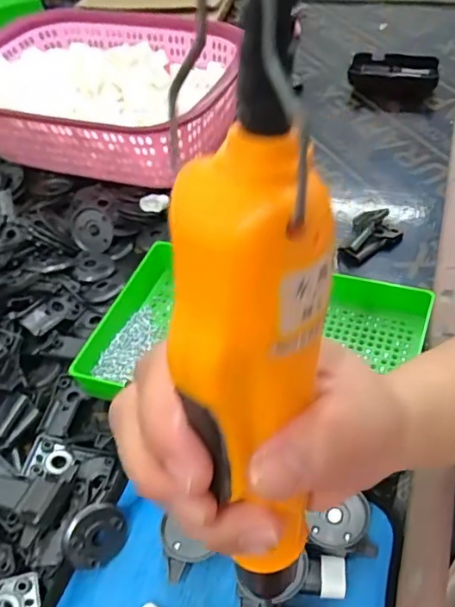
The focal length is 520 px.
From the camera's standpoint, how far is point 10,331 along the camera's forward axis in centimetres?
43.5

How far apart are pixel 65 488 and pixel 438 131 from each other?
0.541m

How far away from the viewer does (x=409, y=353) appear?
392 mm

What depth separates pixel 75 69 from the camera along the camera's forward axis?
665 millimetres

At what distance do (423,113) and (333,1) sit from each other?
0.318m

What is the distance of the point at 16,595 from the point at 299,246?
1.036ft

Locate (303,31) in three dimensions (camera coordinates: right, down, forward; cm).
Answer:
(11.7, -37.9, 80.4)

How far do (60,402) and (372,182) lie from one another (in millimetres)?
374

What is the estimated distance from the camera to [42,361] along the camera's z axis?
1.481ft

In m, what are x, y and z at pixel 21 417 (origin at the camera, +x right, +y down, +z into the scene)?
(-0.151, 0.090, 0.411)

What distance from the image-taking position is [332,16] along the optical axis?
832mm

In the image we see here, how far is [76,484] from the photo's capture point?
1.173ft

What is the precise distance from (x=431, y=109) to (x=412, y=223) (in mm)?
208

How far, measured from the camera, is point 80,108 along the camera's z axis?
63.7 cm

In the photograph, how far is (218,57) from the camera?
0.656 m

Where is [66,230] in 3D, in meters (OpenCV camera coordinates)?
(-0.152, -0.065, 0.558)

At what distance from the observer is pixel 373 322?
41.5 centimetres
